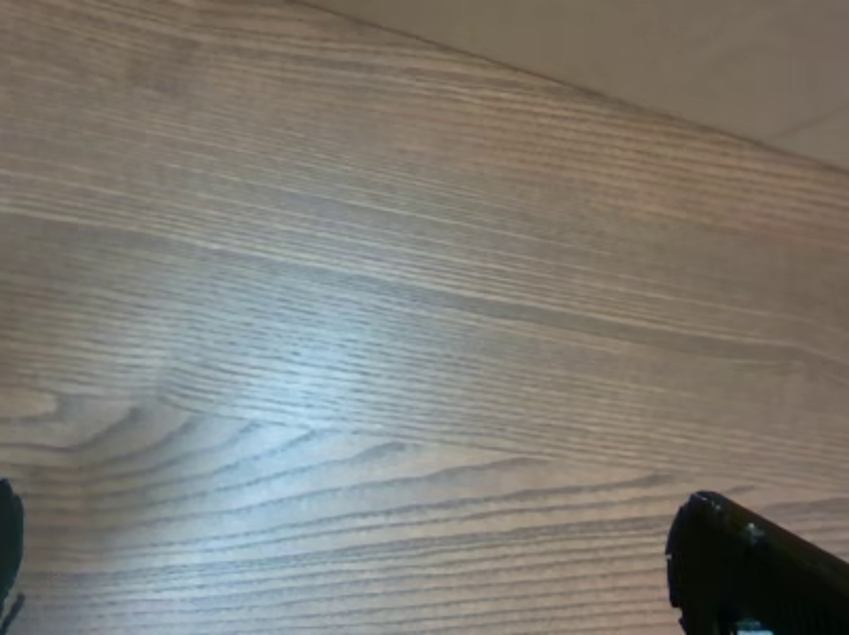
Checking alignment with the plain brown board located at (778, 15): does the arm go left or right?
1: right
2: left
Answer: 1: right
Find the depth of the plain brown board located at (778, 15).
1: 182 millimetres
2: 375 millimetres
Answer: 2: 375 millimetres
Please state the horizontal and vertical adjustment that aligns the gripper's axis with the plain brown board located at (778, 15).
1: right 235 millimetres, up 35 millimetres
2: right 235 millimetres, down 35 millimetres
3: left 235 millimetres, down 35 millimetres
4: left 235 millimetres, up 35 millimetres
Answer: 1: right 235 millimetres, up 35 millimetres
